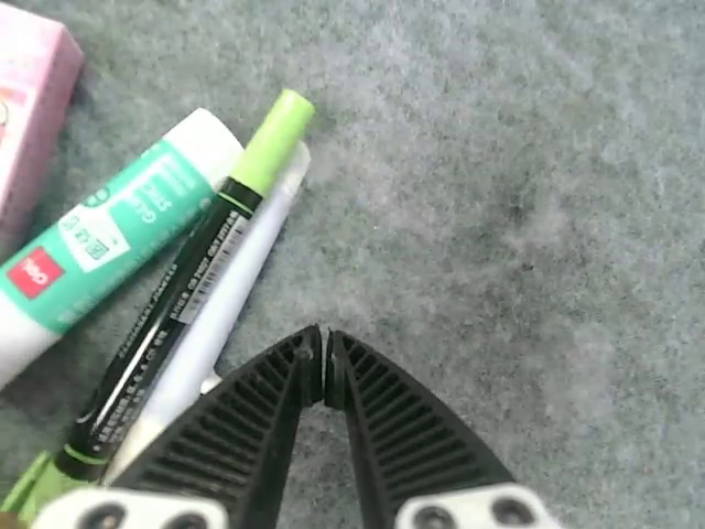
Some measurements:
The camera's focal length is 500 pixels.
### how far apart the green-and-white plastic glue stick seen at (105, 237) and point (123, 152)
[cm] Leave out the unit.
2.8

### Determine the distance from point (129, 276) to the green-capped black marker seen at (193, 282). [cm] Leave out the unit.
1.8

### Could you estimate how far the green-capped black marker seen at (193, 282) is from the camera, in cm? Leave out the unit.
11.7

### How far is the green-and-white plastic glue stick seen at (105, 237) from me, looking through this camera, in cm? Leave out the unit.
11.4

### the depth at point (129, 276), in cm? Leave out the unit.
12.2

